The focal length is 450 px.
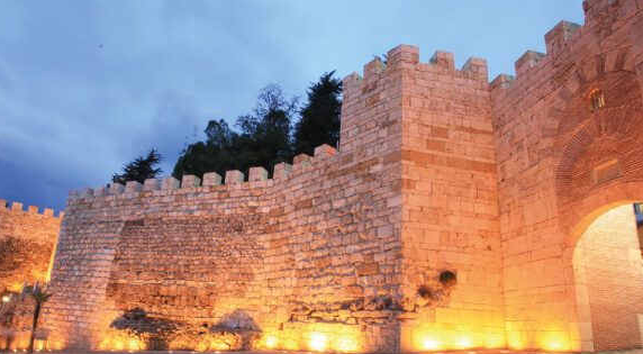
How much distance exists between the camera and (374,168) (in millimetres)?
7665

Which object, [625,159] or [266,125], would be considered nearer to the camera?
[625,159]

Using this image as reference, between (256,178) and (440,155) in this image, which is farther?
(256,178)

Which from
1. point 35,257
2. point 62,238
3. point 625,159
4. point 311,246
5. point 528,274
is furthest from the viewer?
point 35,257

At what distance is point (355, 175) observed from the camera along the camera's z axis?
26.1 feet

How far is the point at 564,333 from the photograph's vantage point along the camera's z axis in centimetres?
592

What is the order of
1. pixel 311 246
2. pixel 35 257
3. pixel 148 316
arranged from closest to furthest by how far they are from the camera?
pixel 311 246
pixel 148 316
pixel 35 257

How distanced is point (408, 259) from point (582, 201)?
249 centimetres

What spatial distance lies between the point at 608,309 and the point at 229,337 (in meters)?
6.09

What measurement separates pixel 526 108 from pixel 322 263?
4.28 metres

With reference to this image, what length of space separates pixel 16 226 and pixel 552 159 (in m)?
18.9

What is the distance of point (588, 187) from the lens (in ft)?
19.4

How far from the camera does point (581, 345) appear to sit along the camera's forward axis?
573cm

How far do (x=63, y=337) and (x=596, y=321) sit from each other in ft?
36.0

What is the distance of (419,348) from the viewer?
6.26m

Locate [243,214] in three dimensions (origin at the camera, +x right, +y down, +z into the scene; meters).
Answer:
(-1.69, 0.80, 9.90)

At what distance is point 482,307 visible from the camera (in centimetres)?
686

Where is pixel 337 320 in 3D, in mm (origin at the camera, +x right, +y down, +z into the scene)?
(260, 2271, 7160)

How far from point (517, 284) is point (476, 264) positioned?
0.66 m

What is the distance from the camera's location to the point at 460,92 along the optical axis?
8056mm

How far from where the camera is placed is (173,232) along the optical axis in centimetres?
1056

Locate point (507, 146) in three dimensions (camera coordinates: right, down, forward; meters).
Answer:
(3.13, -0.51, 7.55)
